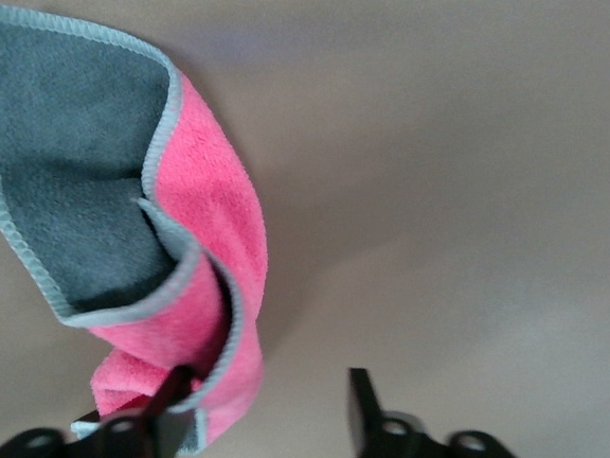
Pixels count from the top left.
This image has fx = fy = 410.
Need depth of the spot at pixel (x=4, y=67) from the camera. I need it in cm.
14.8 cm.
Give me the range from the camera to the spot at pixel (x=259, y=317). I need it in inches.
9.1 in.
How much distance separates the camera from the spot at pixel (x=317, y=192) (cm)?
20.9 cm.
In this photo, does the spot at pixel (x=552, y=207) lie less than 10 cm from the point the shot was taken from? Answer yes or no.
No.
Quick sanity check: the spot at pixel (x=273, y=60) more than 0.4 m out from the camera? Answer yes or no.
No.
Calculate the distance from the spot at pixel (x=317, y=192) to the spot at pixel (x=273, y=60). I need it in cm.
6.5 cm.
